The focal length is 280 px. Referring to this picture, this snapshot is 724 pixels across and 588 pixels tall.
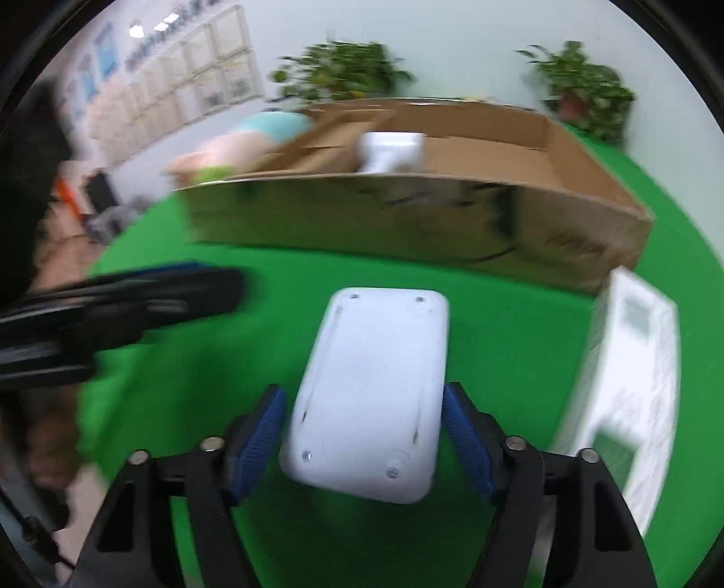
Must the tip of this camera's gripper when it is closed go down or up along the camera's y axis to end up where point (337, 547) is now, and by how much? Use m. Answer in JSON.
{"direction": "down", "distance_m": 0.069}

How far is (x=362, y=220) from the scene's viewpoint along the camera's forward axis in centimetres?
18.4

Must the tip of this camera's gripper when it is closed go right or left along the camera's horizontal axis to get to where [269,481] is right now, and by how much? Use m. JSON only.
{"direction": "left", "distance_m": 0.048}

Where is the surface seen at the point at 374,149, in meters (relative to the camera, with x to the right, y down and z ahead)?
(0.012, -0.166, 0.243)

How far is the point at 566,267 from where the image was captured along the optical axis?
152 mm

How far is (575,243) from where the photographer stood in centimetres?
13.7

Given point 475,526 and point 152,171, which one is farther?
point 152,171

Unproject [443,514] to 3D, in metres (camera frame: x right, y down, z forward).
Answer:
(0.036, 0.089, 0.097)

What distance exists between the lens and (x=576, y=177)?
8.41 inches

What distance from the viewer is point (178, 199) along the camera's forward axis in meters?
0.218

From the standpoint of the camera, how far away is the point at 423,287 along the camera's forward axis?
180 millimetres

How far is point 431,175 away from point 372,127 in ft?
0.573

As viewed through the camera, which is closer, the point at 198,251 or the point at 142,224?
the point at 198,251

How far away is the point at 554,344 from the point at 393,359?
0.104 metres

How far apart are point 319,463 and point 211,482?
0.050 meters

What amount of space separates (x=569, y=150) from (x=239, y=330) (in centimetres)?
40.2

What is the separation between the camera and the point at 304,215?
0.639ft

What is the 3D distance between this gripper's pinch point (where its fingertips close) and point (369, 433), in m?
0.027

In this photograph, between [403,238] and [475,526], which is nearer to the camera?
[475,526]

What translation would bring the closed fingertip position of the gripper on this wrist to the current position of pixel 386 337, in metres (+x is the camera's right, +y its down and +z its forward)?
(0.010, -0.026, 0.003)

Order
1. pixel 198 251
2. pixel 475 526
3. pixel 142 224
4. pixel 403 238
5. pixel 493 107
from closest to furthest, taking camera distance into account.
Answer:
1. pixel 475 526
2. pixel 403 238
3. pixel 198 251
4. pixel 493 107
5. pixel 142 224

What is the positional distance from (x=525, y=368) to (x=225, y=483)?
0.150 meters

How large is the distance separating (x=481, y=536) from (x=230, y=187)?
27.8 cm

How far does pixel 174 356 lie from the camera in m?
0.170

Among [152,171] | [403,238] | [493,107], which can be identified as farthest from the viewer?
[152,171]

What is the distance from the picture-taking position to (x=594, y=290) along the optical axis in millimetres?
153

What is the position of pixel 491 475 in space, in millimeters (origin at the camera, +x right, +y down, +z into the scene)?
(36, 45, 63)
